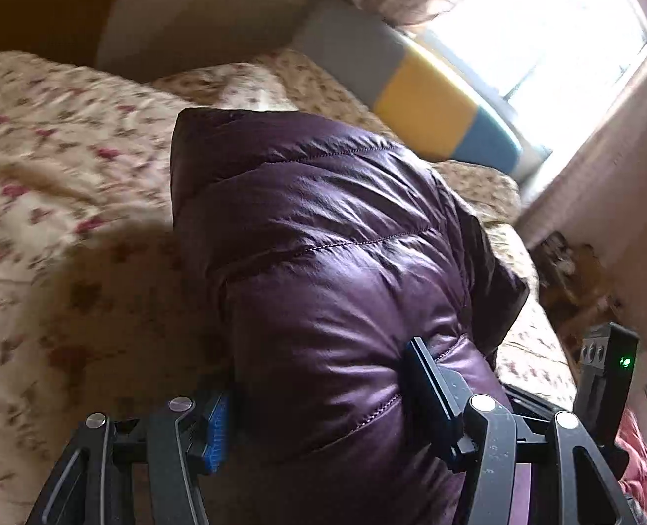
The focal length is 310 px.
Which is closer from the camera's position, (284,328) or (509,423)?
(509,423)

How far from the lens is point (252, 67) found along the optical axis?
669 millimetres

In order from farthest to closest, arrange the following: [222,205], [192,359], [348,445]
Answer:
[192,359]
[222,205]
[348,445]

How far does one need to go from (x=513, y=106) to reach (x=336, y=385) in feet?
5.600

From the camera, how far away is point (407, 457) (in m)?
0.084

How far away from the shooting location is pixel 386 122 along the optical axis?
3.153 ft

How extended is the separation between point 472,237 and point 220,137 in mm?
160

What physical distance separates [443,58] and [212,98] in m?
1.095

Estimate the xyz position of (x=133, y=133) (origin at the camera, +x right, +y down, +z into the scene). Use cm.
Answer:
(-22.2, -15.2, 28.4)

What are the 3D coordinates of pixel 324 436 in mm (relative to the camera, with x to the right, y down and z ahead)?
(0, 53, 82)

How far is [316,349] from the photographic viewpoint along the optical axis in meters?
0.094

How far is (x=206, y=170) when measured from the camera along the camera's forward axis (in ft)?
0.484

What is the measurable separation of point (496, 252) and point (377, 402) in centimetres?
122.2

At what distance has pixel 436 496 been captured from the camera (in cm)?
7.7

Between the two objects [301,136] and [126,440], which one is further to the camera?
[301,136]

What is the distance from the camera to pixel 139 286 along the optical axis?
19.0cm

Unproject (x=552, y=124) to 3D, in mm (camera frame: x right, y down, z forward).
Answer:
(1246, -770, 1199)

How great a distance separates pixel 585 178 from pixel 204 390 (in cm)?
181.3

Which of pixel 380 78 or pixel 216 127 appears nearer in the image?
pixel 216 127

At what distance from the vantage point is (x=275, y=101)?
644mm

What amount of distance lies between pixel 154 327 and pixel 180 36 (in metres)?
1.206

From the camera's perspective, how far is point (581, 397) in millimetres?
132

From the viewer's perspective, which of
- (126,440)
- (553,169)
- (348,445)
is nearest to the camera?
(126,440)
